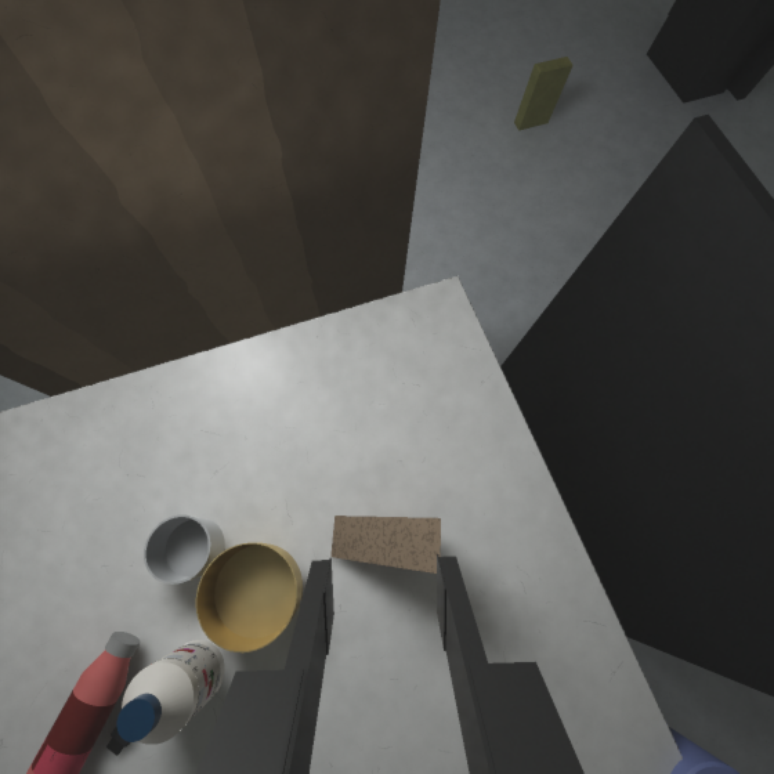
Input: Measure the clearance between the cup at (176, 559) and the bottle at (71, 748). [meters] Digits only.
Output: 0.070
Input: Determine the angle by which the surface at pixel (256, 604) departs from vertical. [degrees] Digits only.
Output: 90
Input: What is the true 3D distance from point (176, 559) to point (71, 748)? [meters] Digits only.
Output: 0.182
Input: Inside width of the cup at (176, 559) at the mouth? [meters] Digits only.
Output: 0.066
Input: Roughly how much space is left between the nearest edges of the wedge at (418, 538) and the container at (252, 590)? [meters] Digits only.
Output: 0.038
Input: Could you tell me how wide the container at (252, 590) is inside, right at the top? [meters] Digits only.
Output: 0.102
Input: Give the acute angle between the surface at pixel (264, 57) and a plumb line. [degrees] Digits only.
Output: 0
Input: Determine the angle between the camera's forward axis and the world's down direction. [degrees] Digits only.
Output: 19
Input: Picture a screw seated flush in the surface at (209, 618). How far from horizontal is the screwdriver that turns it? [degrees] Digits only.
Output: 2
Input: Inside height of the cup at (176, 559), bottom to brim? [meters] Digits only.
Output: 0.044
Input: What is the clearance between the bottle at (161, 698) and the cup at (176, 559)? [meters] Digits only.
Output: 0.064
